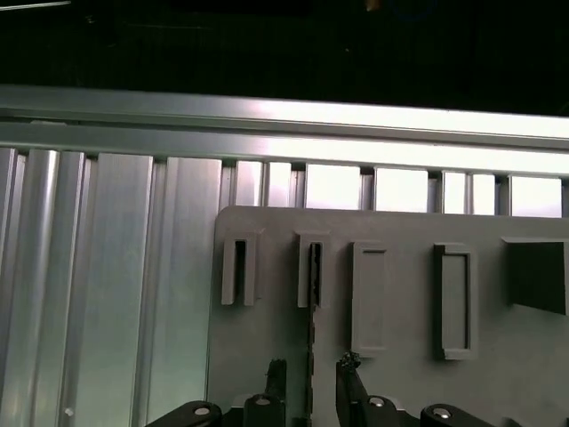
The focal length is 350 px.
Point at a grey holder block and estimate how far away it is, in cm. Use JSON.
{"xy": [538, 262], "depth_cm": 17.0}
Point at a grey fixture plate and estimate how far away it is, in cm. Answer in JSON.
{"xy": [439, 331], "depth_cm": 18.3}
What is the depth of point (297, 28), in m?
0.971
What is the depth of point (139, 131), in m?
0.199
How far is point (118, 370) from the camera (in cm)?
19.1
